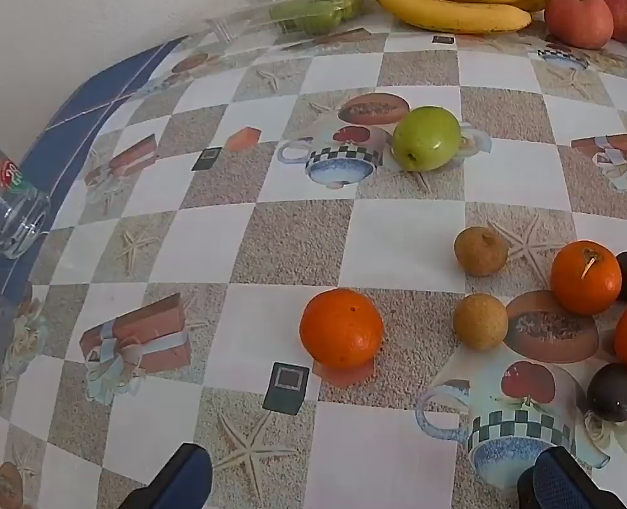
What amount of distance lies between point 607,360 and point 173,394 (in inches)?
9.03

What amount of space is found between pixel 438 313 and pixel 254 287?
10.3 cm

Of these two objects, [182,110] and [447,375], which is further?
[182,110]

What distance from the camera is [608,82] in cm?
25.0

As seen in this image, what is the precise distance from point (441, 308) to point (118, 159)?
33.6 cm

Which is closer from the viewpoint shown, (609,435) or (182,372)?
(609,435)

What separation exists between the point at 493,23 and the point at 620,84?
0.133m

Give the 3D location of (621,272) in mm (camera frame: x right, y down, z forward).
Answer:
(150, 1, 148)

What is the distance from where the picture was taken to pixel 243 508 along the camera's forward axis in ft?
0.504

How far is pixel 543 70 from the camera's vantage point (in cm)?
27.0

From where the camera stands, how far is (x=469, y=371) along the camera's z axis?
161 mm

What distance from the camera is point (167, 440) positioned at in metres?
0.183

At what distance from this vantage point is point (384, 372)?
0.564ft

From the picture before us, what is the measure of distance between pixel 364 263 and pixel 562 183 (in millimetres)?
136

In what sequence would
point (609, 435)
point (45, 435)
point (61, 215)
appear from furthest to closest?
point (61, 215)
point (45, 435)
point (609, 435)

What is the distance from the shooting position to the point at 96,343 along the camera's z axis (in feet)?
0.770

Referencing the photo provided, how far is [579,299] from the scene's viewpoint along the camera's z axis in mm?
145

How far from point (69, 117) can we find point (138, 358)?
504mm

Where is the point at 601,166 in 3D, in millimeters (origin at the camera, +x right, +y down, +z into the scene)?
(186, -70, 204)

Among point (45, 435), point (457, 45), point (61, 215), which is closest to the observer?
point (45, 435)

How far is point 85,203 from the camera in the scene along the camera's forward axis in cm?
33.4

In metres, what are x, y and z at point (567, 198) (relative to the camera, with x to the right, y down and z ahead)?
(0.150, -0.041, 0.198)

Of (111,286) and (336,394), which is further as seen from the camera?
(111,286)
